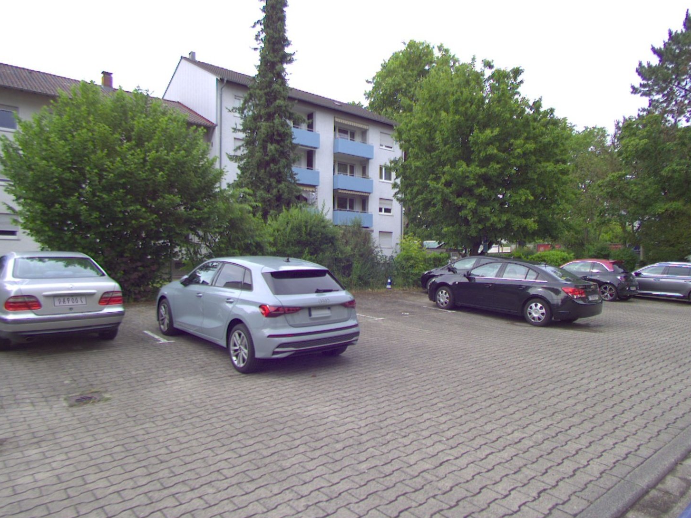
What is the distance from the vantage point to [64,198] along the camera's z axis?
1034cm

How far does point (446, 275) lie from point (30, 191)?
10.4 metres

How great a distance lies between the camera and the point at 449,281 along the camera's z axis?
13078 mm

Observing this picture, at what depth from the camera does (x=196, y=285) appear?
7.33 m

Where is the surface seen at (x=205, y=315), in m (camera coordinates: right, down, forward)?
(-2.11, 0.82, 7.05)

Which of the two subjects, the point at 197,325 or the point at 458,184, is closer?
the point at 197,325

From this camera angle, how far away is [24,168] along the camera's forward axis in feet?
33.2

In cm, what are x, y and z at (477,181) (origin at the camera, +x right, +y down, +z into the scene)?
(640, -362, 2305)

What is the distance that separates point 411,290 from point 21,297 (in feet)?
42.7

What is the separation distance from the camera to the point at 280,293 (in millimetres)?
6006

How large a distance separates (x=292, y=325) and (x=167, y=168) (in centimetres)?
683

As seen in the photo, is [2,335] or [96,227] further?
[96,227]

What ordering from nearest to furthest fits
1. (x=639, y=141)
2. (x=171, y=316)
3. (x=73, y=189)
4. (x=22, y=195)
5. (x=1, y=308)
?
(x=1, y=308) → (x=171, y=316) → (x=22, y=195) → (x=73, y=189) → (x=639, y=141)

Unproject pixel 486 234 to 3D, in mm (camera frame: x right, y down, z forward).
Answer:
(6708, -1129, 22711)

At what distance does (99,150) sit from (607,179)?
27.1 metres

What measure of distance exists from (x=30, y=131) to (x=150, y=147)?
7.88 ft

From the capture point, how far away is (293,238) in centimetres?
1566

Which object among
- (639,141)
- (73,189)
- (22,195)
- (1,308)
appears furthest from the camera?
(639,141)

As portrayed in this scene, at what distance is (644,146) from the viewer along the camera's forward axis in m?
25.2

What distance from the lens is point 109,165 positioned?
10808 mm

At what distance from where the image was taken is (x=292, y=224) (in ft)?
52.4

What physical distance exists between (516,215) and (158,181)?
14.8m

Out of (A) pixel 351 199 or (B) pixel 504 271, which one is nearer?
(B) pixel 504 271
